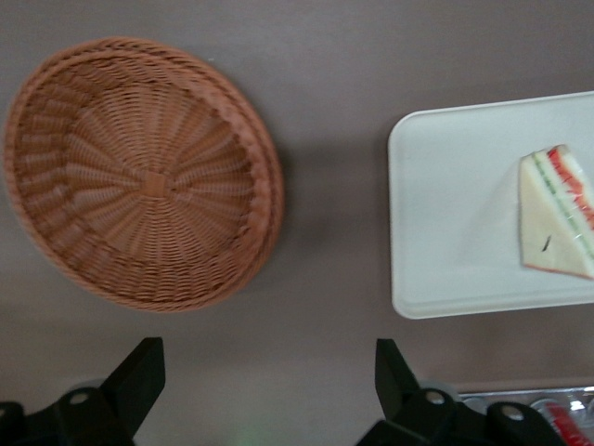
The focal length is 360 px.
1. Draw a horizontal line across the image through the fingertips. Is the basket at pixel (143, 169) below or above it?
In the image, the basket at pixel (143, 169) is above the fingertips.
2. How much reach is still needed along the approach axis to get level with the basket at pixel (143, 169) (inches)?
I'd say 10.4 in.
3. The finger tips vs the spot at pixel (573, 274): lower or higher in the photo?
The finger tips are lower in the photo.
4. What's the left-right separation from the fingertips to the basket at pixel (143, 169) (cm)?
Probably 16.5 cm left.
